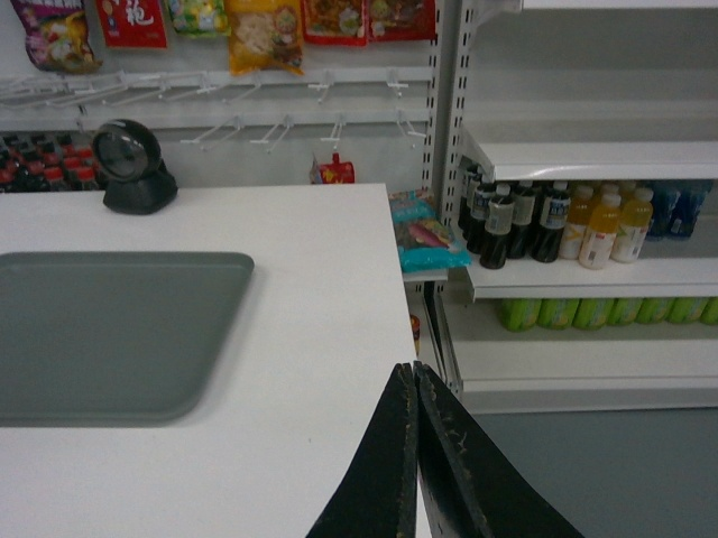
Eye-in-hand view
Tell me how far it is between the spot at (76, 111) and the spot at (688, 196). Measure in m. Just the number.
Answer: 1.554
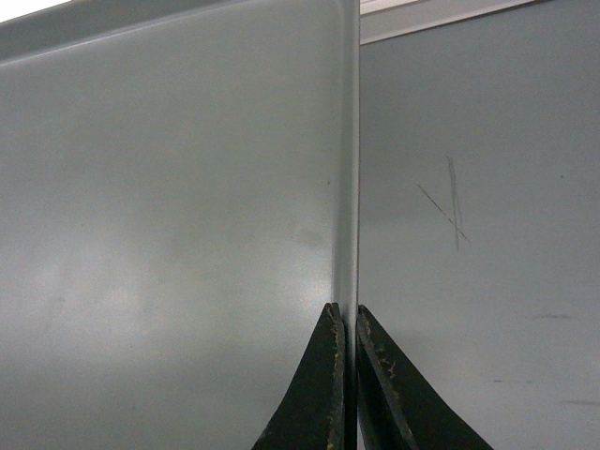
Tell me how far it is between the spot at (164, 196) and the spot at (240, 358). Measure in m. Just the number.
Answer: 0.069
